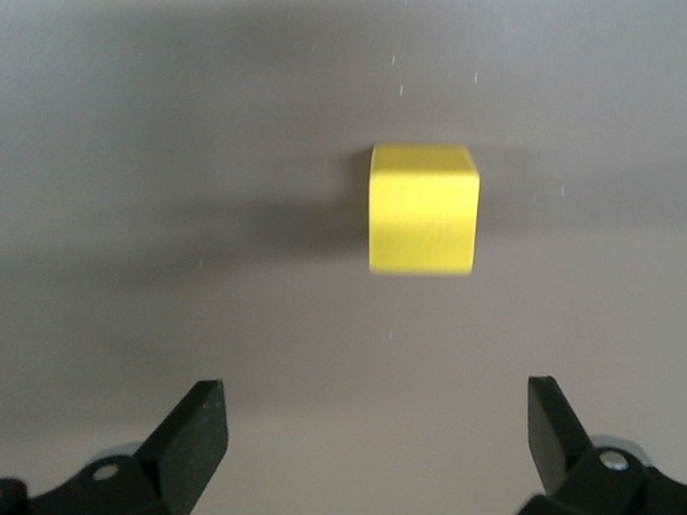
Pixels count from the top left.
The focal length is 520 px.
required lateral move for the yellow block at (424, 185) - Right
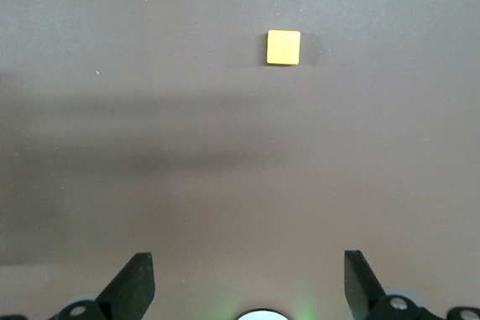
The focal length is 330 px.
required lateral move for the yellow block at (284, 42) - Right
